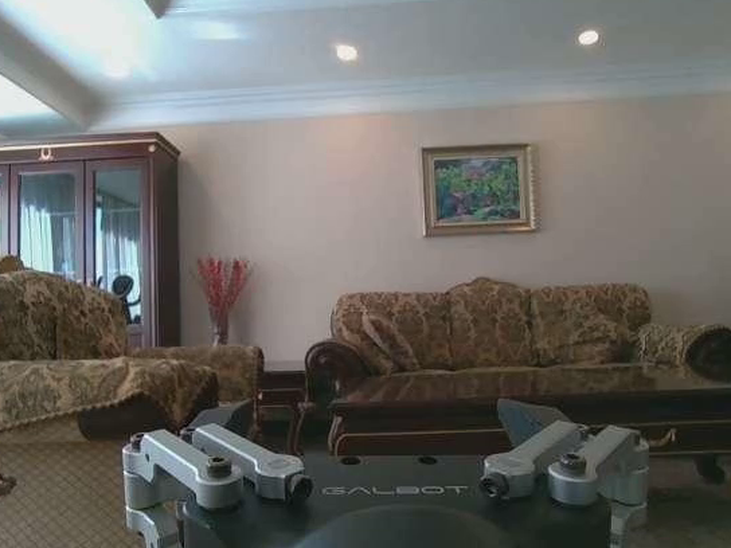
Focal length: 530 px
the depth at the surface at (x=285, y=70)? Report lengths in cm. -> 350.2 cm
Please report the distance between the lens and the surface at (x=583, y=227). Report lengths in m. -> 3.626 m
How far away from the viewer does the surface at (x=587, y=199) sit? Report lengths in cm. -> 364.5 cm
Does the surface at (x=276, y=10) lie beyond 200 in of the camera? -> no
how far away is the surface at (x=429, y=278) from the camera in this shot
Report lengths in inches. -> 142.3 in
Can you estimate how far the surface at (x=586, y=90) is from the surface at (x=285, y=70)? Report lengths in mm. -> 2065 mm
